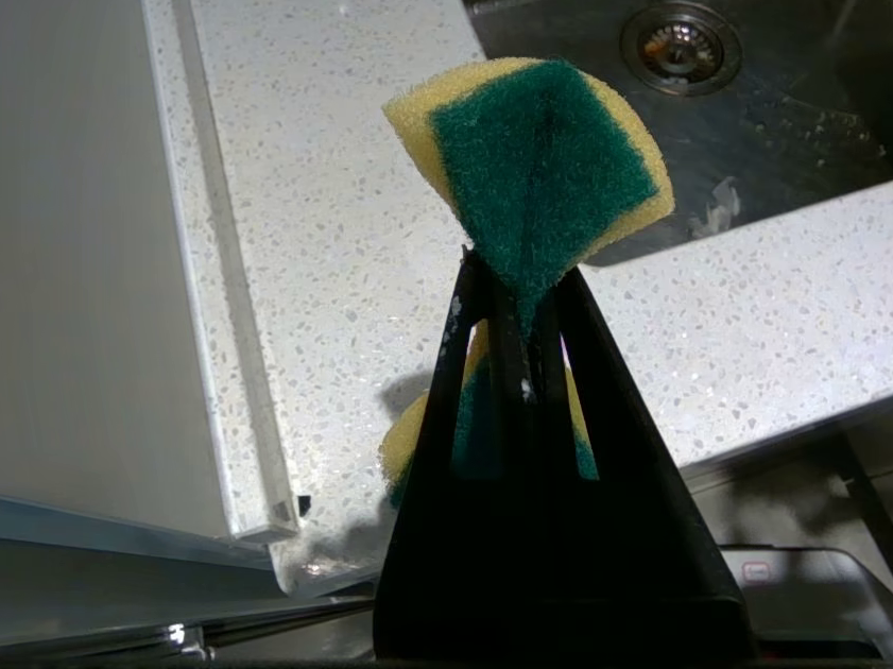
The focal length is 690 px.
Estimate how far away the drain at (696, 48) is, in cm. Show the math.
Physical size ~ 11.1 cm
Edge pixels: (621, 48), (739, 48)
Size in the image = 739 - 621 = 118 px
Depth = focal length * physical size / size in the image = 690 * 11.1 / 118 = 64.9 cm
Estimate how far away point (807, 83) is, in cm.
62.9
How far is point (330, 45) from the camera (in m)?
0.359
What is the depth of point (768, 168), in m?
0.589
